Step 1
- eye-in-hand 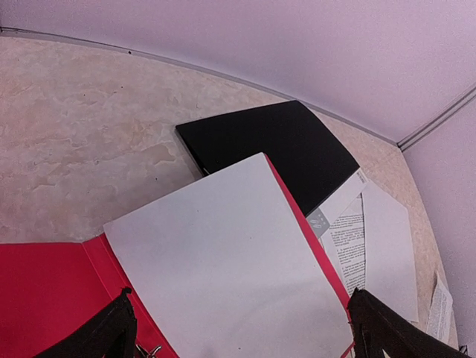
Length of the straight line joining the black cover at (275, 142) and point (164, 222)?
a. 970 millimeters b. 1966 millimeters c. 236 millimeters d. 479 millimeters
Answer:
c
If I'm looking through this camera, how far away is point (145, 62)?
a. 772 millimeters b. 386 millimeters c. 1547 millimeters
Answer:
b
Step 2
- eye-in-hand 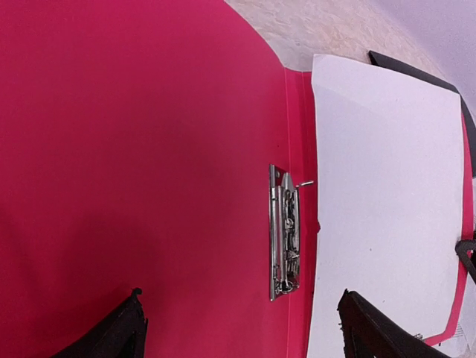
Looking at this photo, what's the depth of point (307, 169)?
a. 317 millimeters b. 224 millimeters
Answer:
b
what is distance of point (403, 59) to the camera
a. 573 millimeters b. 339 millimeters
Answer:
b
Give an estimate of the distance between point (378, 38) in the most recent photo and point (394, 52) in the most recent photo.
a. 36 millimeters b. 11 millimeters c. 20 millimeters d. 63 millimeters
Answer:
a
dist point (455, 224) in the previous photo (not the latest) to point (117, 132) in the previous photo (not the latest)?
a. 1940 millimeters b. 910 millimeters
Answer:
b
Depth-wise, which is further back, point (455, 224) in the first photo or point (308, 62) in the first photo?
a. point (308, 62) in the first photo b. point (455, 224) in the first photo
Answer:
b
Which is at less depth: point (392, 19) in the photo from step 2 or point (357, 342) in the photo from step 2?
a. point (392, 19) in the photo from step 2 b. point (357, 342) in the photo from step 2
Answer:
b
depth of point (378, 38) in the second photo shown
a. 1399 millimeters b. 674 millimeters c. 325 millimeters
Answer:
c
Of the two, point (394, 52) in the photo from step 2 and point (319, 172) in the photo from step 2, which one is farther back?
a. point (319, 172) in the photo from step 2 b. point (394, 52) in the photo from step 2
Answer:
b
